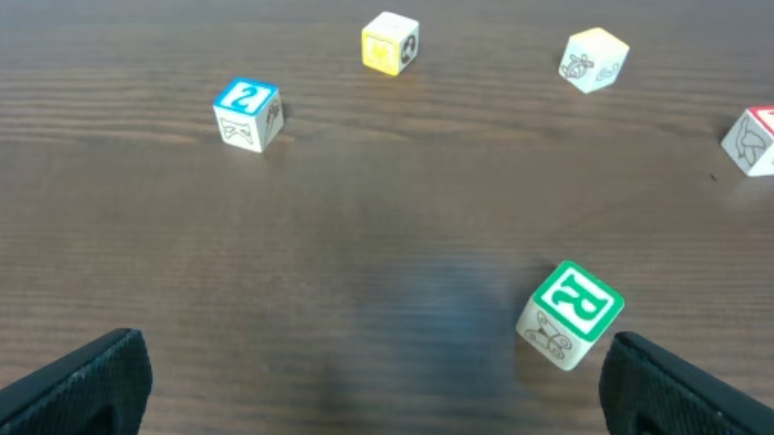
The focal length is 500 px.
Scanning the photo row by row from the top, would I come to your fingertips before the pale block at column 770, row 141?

no

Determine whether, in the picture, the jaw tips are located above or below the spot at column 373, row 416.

above

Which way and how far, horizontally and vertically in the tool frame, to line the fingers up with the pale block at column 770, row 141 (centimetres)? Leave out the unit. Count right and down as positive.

22.6, 2.9

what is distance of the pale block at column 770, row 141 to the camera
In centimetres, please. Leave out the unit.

27.8

